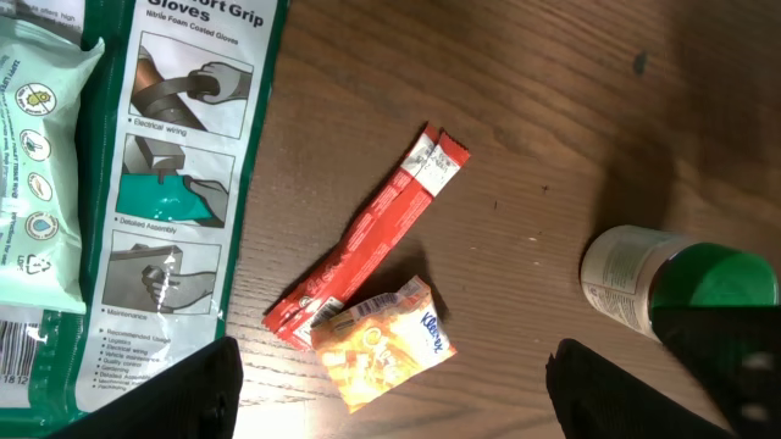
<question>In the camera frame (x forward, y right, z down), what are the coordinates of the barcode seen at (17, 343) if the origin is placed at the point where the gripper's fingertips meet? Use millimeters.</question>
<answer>[95, -181, 26]</answer>
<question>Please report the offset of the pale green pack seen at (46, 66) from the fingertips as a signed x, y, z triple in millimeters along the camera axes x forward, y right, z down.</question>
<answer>[62, -138, -95]</answer>
